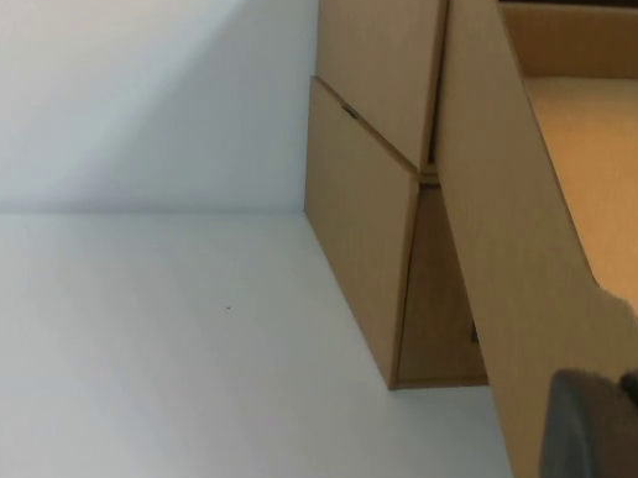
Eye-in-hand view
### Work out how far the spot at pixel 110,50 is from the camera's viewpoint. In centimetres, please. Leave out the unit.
59.2

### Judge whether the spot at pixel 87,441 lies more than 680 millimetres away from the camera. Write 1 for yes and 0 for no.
0

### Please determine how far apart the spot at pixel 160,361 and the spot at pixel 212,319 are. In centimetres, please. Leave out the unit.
5.9

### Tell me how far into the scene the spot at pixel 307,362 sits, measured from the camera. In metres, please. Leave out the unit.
0.455

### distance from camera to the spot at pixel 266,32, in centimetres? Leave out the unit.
60.2

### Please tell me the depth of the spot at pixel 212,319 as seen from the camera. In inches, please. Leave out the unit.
19.6

